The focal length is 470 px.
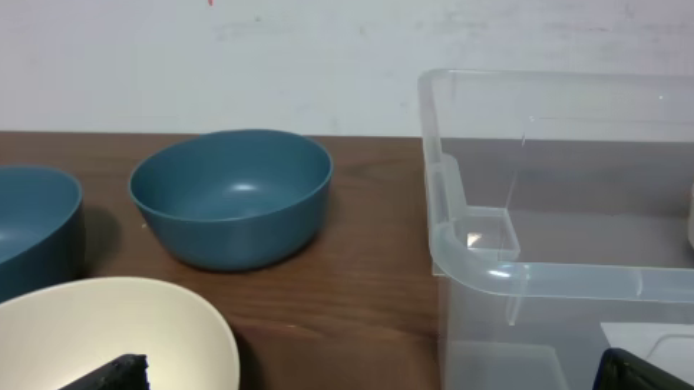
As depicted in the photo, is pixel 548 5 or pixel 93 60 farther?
pixel 93 60

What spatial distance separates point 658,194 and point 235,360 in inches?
15.66

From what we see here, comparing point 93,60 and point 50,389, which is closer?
point 50,389

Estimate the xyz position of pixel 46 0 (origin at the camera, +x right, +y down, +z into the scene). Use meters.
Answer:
(-0.353, -0.228, 0.564)

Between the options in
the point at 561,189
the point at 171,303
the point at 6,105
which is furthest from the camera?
the point at 6,105

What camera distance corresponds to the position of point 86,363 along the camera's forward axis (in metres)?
0.274

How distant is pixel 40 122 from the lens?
25.27 inches

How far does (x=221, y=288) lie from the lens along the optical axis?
0.360m

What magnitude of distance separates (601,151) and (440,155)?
9.06 inches

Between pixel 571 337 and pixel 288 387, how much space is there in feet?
0.560

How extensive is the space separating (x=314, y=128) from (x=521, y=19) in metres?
0.279

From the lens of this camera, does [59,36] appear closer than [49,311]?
No

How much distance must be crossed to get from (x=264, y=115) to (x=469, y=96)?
1.010ft

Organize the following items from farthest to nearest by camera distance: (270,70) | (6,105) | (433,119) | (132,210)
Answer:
(6,105), (270,70), (132,210), (433,119)

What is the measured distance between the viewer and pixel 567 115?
15.21 inches

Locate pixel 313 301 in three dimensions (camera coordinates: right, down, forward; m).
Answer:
(-0.025, 0.080, 0.346)

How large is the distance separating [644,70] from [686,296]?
0.488 meters

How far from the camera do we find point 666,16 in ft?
1.686

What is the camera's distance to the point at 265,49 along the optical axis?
56.9cm

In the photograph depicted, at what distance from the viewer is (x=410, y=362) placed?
0.967ft

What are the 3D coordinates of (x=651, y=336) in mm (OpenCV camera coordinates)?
(119, 55, 174)

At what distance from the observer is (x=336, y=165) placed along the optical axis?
539 mm

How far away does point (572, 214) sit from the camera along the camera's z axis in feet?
1.410
